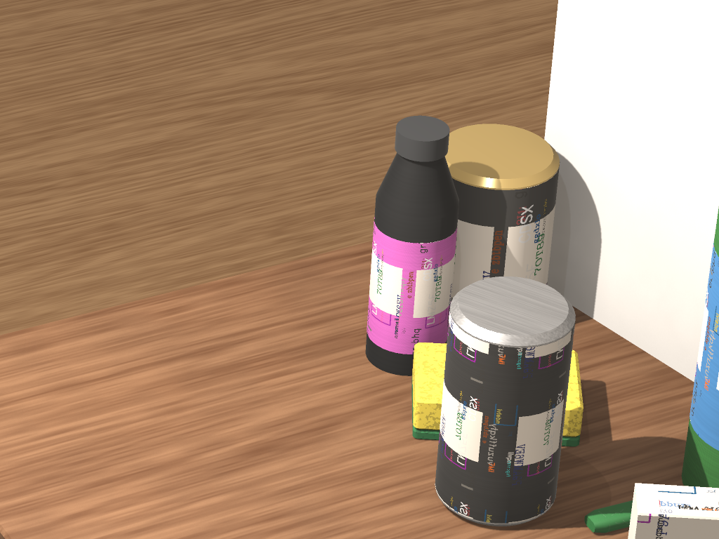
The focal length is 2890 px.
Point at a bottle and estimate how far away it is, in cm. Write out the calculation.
Location: (412, 247)
Endpoints: (404, 375), (423, 116)
Size in pixels = sqrt((423 - 404)^2 + (375 - 116)^2) = 260 px
Actual size: about 15.5 cm
Depth = focal length * actual size / size in pixels = 2890 * 15.5 / 260 = 172.3 cm
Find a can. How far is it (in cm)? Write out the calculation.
Location: (504, 400)
Endpoints: (493, 525), (515, 277)
Size in pixels = sqrt((515 - 493)^2 + (525 - 277)^2) = 249 px
Actual size: about 13.3 cm
Depth = focal length * actual size / size in pixels = 2890 * 13.3 / 249 = 154.4 cm
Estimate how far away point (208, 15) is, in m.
3.59
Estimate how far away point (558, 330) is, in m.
1.50
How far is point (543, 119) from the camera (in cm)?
340.7
